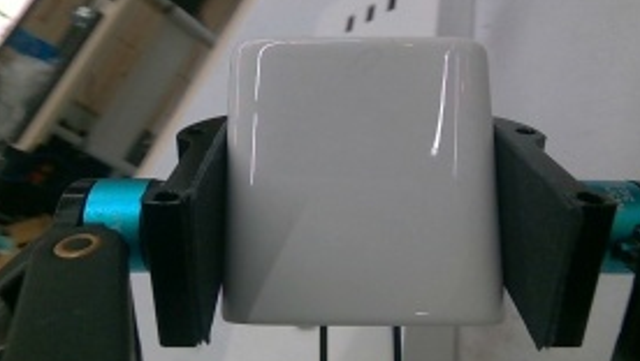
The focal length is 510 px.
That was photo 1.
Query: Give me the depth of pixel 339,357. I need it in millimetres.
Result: Around 168 mm.
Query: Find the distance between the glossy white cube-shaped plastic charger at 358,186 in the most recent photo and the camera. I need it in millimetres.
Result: Around 76 mm.
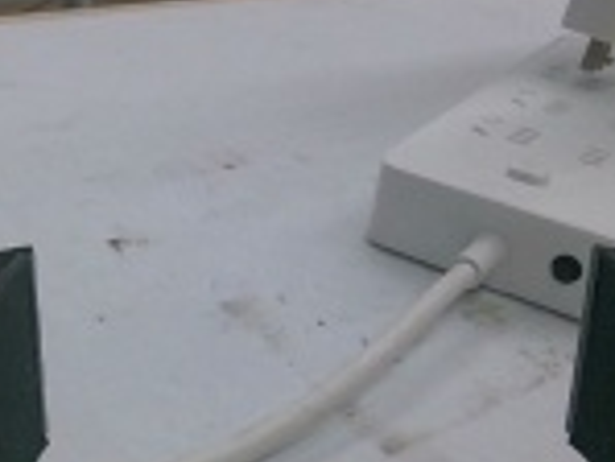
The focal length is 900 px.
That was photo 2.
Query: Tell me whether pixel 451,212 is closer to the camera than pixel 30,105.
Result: Yes.
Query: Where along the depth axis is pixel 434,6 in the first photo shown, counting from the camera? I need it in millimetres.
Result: Around 227 mm.
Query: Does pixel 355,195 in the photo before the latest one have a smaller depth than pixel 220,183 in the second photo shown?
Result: Yes.
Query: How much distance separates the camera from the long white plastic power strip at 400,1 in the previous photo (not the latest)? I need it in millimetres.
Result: Around 248 mm.
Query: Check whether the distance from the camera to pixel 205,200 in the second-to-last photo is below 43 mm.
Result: No.
